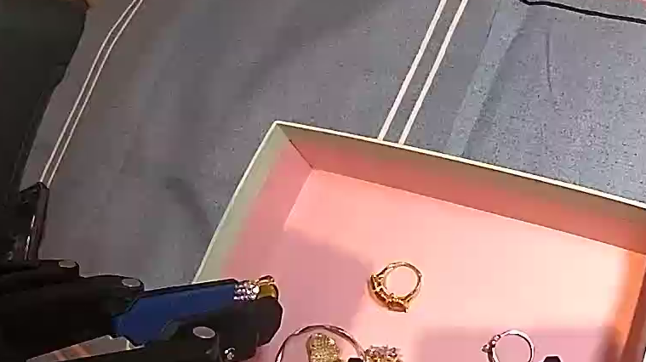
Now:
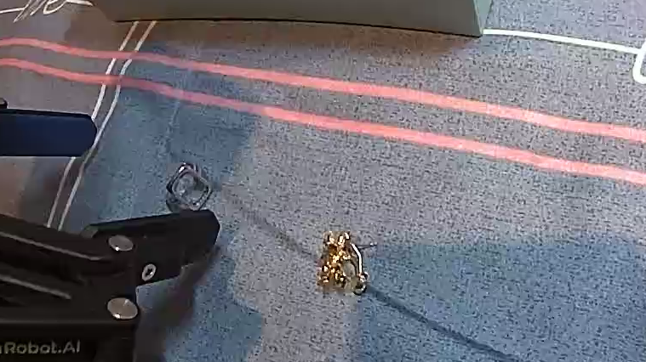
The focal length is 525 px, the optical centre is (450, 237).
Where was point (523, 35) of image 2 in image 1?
out of view
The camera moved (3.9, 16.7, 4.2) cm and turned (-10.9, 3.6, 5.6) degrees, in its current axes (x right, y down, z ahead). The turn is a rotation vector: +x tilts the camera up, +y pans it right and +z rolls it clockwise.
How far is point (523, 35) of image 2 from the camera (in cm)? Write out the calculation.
Match in image 1: out of view, so can't triangulate
Depth by eye ≈ 17.5 cm
